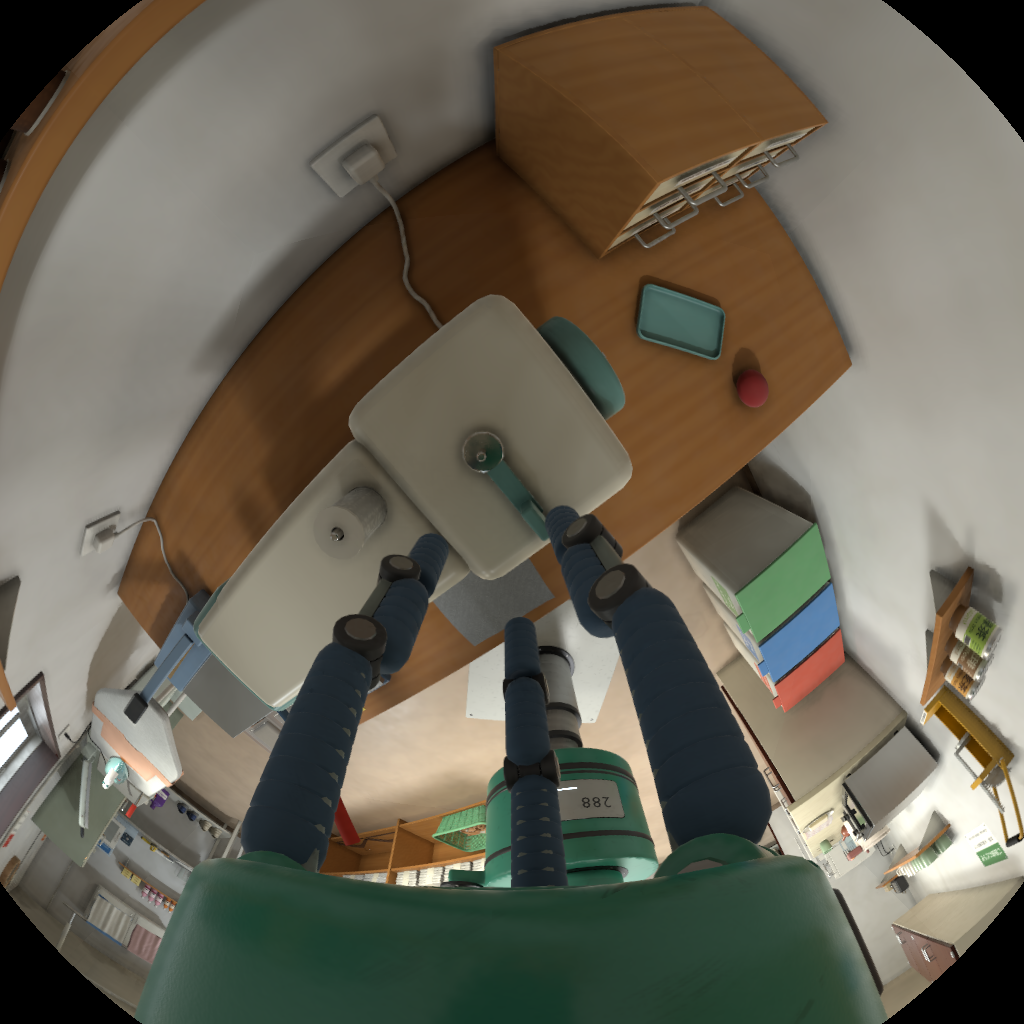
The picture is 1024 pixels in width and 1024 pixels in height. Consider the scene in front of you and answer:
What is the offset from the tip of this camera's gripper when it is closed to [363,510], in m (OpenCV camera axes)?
(-0.077, -0.031, 0.030)

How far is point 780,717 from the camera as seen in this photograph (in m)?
1.158

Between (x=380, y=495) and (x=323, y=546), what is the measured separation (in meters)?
0.051

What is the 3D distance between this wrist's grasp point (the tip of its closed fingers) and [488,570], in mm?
80

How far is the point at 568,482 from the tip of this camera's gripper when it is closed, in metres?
0.086

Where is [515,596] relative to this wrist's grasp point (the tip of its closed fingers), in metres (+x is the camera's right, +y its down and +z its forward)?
(0.008, 0.097, 0.400)

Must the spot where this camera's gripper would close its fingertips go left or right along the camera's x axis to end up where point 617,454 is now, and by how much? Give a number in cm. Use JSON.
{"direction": "right", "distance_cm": 6.7}

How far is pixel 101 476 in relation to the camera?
31.2cm

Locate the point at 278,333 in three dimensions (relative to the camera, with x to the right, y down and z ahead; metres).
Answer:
(-0.336, -0.257, 0.434)

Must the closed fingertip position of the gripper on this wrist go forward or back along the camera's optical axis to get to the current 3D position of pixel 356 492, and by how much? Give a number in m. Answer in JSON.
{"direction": "forward", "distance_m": 0.045}

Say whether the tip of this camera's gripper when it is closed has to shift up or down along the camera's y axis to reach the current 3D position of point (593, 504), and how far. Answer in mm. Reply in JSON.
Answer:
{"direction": "up", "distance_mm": 35}

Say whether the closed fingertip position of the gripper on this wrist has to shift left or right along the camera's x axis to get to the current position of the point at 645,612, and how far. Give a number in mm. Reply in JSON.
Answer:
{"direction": "right", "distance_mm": 31}

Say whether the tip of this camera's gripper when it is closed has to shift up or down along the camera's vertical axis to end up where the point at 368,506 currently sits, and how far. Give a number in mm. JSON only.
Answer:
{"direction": "up", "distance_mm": 34}

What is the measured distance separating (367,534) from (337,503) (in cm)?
2.3

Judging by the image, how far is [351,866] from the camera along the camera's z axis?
2018mm

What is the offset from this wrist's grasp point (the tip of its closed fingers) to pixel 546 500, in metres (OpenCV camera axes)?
(0.024, -0.037, 0.064)

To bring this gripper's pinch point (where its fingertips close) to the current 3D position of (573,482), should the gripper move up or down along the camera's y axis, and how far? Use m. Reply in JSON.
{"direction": "up", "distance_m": 0.048}

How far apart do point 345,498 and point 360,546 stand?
0.031 meters

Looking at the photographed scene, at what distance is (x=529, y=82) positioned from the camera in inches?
7.36

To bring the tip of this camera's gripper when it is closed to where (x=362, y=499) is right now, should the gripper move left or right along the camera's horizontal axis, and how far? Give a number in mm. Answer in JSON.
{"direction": "left", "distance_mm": 81}
